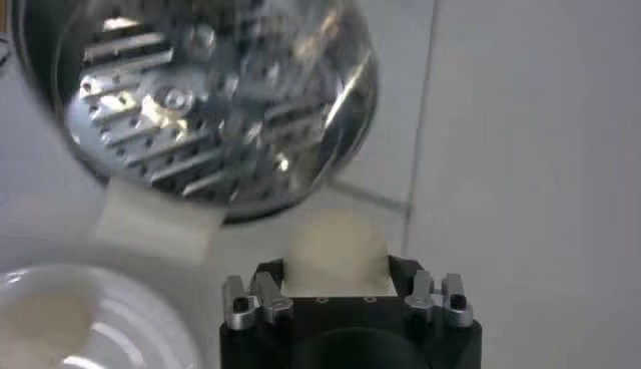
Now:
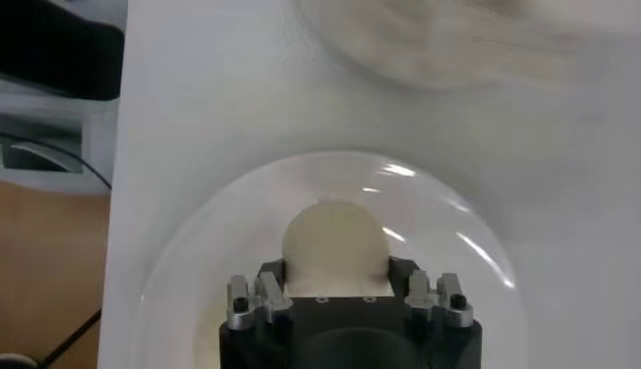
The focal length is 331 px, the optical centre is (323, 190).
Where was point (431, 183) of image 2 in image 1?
[155, 295]
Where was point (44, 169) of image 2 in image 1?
out of view
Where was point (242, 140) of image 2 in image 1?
[23, 240]
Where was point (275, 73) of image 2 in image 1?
[70, 198]
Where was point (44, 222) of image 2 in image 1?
out of view
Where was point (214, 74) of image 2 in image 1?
[19, 189]
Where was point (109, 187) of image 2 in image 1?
out of view
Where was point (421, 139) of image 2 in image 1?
[168, 262]
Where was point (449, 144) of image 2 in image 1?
[188, 269]
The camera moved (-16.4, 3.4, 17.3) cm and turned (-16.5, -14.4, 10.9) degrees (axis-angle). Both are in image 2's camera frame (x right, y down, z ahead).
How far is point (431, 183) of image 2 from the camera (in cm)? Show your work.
Same point in image 1: (155, 295)
Lens distortion: small
Corrected for the turn = (155, 295) rotated by (16.5, 14.4, -10.9) degrees = (266, 211)
Shift in x = 266 - 431 = -165 px
Pixels from centre = 266 - 323 = -57 px
Depth = (focal length * move right - pixels from centre * move ahead) / shift = (331 * (-16.4) - (-57) * 17.3) / (-165) = (-5428.4 - (-986.1)) / (-165) = -4442.3 / (-165) = 26.9 cm
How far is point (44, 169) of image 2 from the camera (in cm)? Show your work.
Same point in image 1: out of view, so can't triangulate
Depth by eye ≈ 73.4 cm
